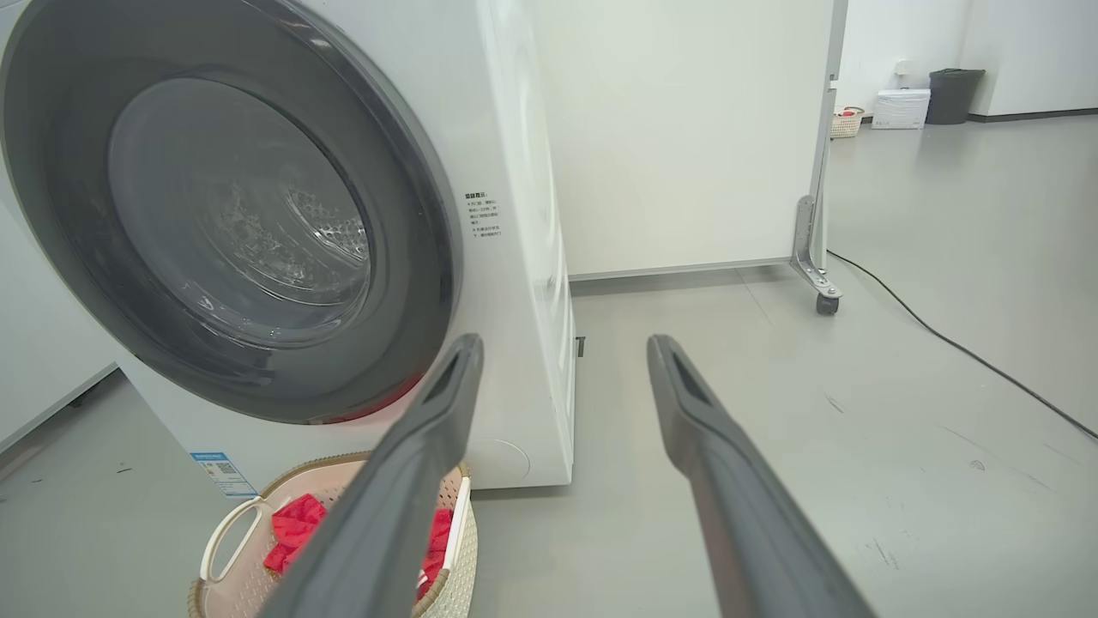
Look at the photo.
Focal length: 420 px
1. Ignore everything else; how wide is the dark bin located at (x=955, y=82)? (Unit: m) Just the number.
0.209
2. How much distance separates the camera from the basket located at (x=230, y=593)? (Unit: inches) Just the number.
17.2
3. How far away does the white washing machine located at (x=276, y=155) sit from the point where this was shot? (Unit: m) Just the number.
0.412
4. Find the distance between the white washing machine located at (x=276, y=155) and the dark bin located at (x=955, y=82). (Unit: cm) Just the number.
316.3
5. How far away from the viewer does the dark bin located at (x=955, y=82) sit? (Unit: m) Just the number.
2.103
